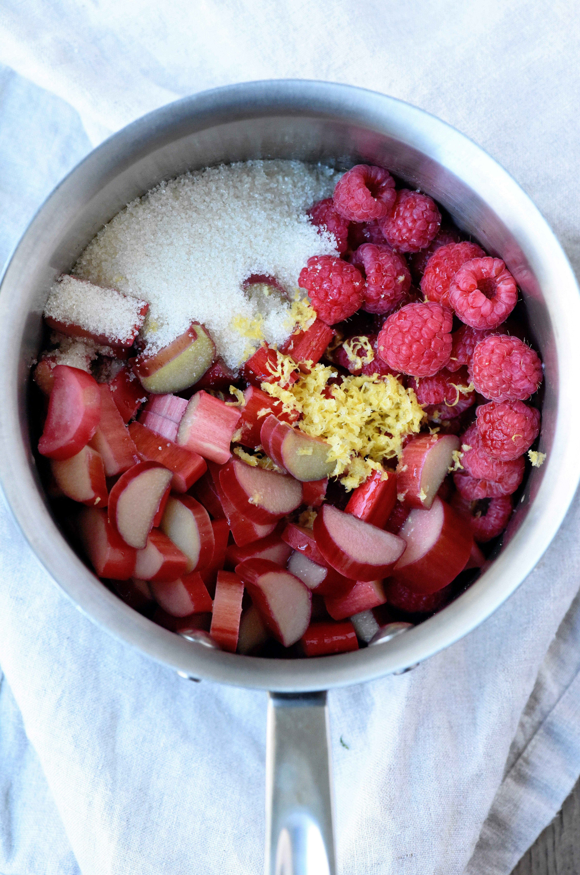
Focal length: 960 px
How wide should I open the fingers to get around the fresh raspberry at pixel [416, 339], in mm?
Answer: About 20 millimetres.
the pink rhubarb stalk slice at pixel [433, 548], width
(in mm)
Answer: About 26 millimetres.
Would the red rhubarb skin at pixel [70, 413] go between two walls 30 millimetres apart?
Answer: Yep.
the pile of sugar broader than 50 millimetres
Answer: Yep.
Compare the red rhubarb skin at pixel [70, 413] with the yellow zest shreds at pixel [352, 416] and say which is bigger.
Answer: The yellow zest shreds.
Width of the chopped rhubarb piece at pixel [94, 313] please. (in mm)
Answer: About 14 millimetres.
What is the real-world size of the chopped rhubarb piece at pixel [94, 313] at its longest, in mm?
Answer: About 27 millimetres.
